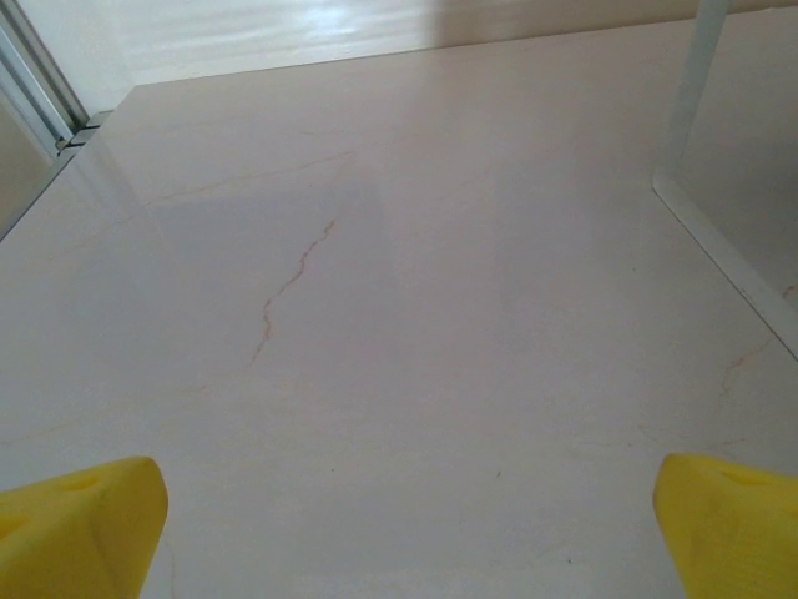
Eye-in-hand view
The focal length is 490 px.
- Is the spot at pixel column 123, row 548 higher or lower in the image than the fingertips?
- lower
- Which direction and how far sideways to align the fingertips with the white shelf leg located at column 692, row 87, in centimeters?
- 12.7 cm to the right
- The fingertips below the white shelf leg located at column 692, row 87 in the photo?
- yes
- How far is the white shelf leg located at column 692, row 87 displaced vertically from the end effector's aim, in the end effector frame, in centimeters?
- 6.3 cm up
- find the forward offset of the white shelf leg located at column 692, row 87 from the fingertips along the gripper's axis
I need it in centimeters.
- approx. 16.7 cm
